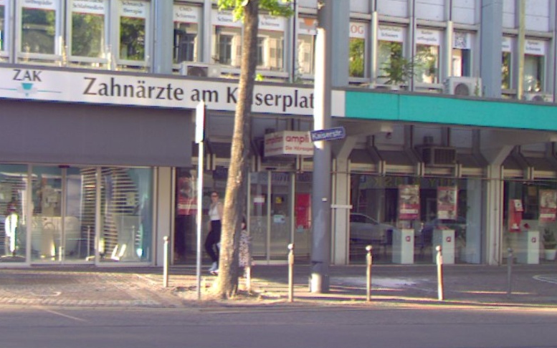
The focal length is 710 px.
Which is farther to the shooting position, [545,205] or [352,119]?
[545,205]

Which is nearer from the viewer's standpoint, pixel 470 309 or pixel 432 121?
pixel 470 309

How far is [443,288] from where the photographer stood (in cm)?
1403

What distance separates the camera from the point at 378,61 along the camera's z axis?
18930 mm

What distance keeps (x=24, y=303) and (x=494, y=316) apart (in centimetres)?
666

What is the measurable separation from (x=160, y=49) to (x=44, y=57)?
2702 millimetres

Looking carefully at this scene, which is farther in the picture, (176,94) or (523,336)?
(176,94)

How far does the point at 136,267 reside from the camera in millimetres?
14497

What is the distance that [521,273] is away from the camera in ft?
55.9

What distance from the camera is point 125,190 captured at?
16157 millimetres

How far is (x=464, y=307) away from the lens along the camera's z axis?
11.6m

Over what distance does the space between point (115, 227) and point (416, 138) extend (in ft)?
28.3

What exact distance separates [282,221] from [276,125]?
5114 mm

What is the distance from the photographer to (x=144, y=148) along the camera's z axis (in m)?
14.1

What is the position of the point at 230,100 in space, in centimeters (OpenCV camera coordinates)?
(-103, -145, 1477)

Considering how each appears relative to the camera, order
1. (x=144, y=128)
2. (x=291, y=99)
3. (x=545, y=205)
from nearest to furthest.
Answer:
(x=144, y=128) < (x=291, y=99) < (x=545, y=205)

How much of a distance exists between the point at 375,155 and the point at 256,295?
7943 millimetres

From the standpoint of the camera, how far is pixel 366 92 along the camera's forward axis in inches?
638

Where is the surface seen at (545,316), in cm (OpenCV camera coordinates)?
(369, 197, 1099)

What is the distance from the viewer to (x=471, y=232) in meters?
20.9

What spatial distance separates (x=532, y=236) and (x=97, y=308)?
713 inches

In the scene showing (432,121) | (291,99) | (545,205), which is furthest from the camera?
(545,205)

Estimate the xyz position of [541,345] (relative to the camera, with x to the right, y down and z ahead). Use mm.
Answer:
(2765, 1797, 8341)
